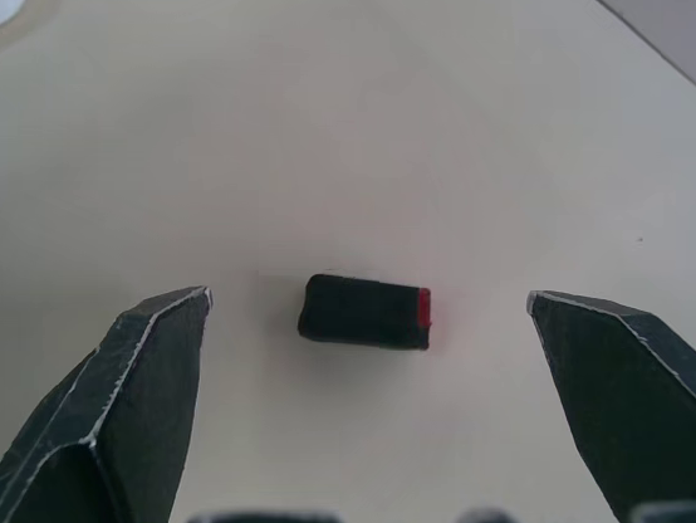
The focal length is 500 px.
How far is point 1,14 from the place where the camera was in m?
0.141

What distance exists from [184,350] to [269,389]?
0.040 m

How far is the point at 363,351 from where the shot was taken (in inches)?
5.08

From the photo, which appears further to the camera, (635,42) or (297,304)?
(635,42)

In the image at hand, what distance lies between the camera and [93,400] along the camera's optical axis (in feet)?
0.196

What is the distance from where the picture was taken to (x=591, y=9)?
17.3 cm

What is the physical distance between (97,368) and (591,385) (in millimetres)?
74

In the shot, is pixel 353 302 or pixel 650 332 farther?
pixel 353 302

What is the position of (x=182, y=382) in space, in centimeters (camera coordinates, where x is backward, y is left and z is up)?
(-8.3, 2.8, -2.0)

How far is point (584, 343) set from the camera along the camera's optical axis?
0.083 m

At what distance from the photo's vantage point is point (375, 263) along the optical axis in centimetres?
13.7

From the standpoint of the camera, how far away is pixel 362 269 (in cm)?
13.7

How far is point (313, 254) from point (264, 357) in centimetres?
3.1

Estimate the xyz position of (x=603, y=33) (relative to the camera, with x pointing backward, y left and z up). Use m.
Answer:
(-0.170, -0.088, 0.079)

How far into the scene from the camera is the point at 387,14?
0.533 feet

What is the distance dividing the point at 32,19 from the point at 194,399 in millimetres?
134

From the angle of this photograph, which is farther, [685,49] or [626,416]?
[685,49]

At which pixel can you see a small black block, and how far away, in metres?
[364, 312], 0.125 metres
